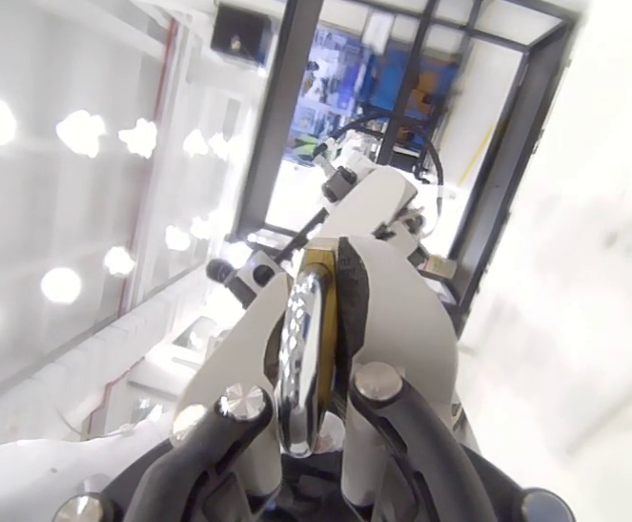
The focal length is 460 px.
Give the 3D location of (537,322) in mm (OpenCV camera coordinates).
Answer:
(189, 52, 389)

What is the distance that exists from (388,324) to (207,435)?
47mm

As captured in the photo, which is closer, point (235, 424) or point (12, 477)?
point (235, 424)

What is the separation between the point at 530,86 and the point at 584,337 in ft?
4.03

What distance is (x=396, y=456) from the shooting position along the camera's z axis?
79 mm

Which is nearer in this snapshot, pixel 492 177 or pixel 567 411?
pixel 567 411

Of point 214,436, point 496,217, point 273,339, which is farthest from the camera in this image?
point 496,217

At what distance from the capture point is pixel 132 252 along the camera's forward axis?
18.607ft

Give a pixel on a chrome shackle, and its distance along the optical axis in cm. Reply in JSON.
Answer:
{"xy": [302, 363], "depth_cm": 9.9}

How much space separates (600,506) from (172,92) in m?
5.54

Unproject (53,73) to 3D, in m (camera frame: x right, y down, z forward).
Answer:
(-2.273, -1.610, 3.971)

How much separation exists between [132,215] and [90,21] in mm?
2123

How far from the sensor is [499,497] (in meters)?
0.08

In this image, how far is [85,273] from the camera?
5089 mm

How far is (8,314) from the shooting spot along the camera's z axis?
4.28 m

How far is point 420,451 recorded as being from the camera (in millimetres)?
76

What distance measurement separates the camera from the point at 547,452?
1.025ft

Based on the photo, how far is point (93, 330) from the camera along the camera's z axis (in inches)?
217.15
